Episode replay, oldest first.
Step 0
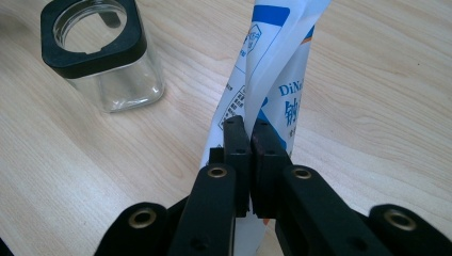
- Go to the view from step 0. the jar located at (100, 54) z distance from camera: 6.4 inches.
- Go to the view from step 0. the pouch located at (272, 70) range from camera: 3.7 inches.
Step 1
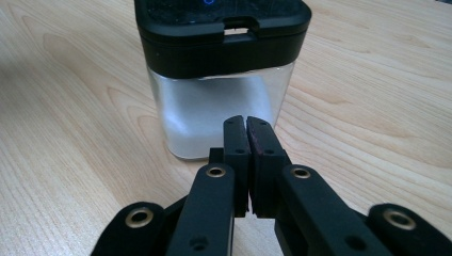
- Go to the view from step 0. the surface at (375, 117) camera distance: 8.9 inches.
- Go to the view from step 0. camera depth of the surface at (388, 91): 9.3 inches.
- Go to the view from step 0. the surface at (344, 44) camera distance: 10.3 inches.
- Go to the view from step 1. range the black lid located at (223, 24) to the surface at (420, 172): 6.1 inches.
